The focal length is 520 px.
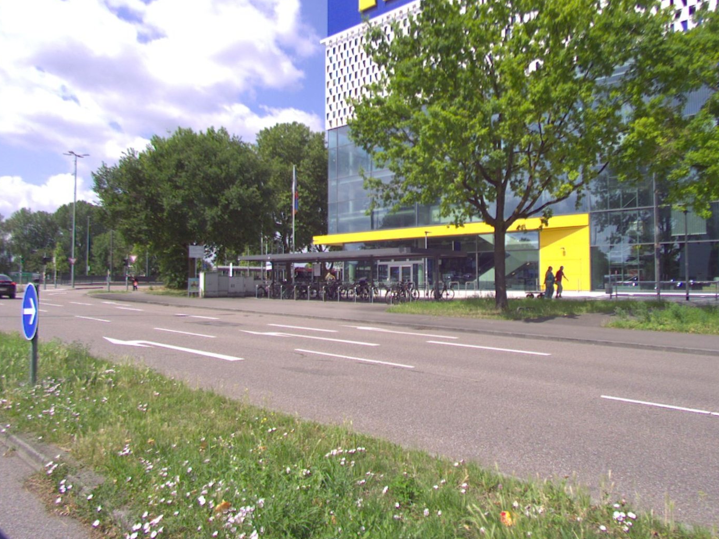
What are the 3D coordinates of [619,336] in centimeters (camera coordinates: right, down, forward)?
(724, 180, 1417)

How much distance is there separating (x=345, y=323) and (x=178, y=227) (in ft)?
62.6

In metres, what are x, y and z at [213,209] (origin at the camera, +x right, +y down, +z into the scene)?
(-9.35, -3.80, 34.05)

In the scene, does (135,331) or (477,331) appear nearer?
(135,331)

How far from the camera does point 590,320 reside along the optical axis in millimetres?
17627

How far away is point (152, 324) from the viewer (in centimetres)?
1712

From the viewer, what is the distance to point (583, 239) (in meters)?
34.0

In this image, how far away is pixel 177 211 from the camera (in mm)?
32857

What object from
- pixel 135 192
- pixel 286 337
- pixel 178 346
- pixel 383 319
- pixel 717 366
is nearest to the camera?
pixel 717 366

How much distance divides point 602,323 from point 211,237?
1132 inches

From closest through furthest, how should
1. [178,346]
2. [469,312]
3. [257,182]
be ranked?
[178,346], [469,312], [257,182]

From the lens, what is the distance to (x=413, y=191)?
2284cm

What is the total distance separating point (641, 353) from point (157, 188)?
3179 centimetres

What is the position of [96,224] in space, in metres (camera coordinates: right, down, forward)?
(-17.48, -2.90, 35.76)

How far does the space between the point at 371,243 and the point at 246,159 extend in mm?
16496

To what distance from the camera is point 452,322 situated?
712 inches

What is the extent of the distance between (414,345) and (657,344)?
19.7 feet

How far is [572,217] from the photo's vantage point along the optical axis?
34.4 metres

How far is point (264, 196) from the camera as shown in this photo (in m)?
35.8

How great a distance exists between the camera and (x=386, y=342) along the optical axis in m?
12.5

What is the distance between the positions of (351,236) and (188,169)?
18144 millimetres

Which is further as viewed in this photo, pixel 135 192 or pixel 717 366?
pixel 135 192

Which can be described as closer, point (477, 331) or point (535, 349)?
point (535, 349)
